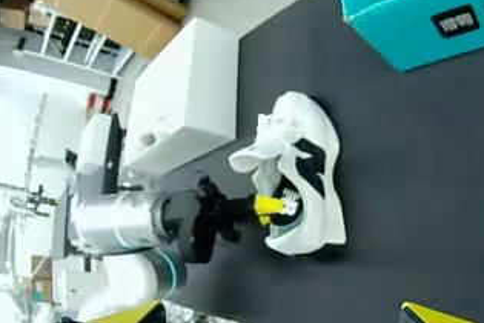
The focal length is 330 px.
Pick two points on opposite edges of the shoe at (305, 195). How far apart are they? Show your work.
Physical size ≈ 22.6 cm
Edge pixels: (268, 116), (327, 243)
Apparent size = √((327 − 268)² + (243 − 116)²) = 140 px
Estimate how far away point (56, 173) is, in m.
3.783
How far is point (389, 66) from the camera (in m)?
0.482
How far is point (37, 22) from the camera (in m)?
3.245
